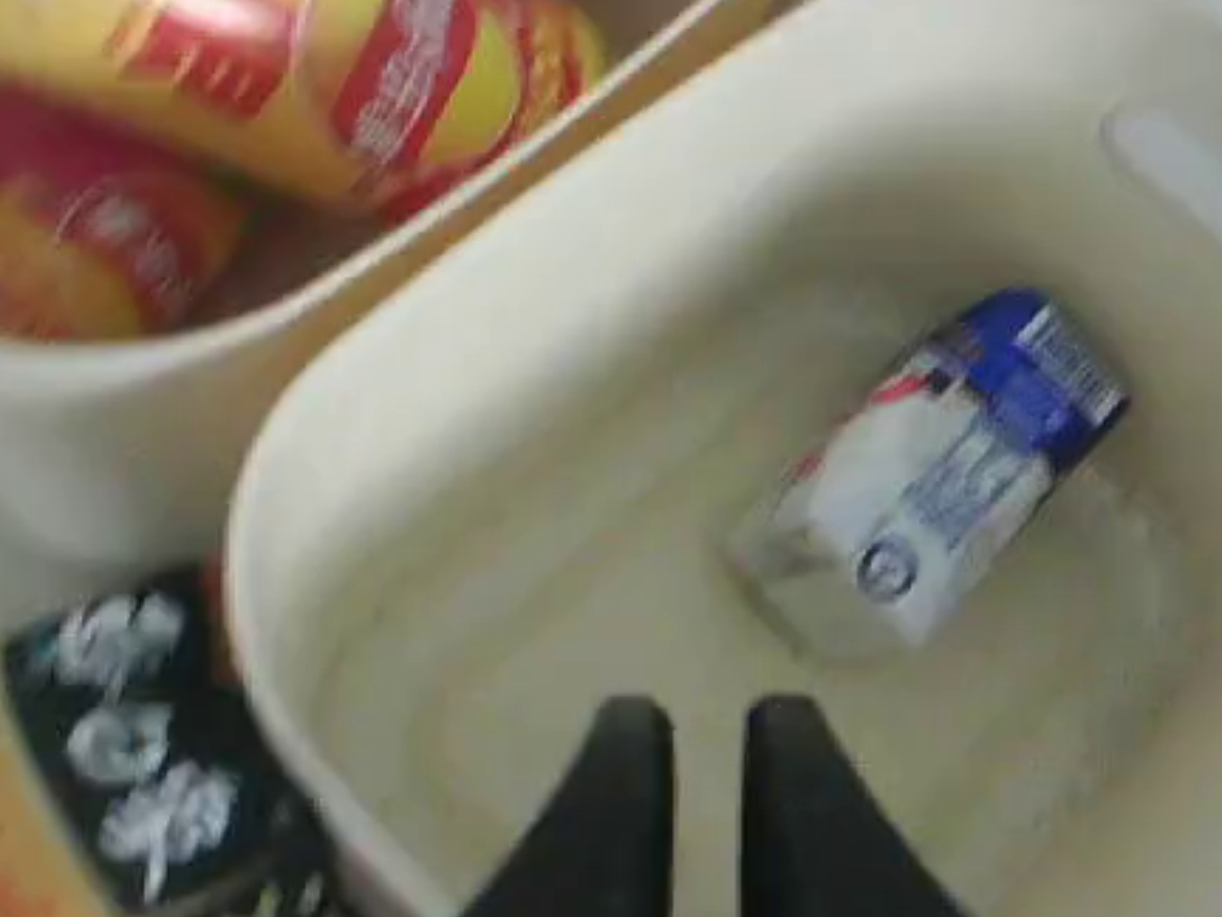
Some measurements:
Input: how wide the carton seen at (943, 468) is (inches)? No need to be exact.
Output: 2 in
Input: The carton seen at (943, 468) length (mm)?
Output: 108 mm
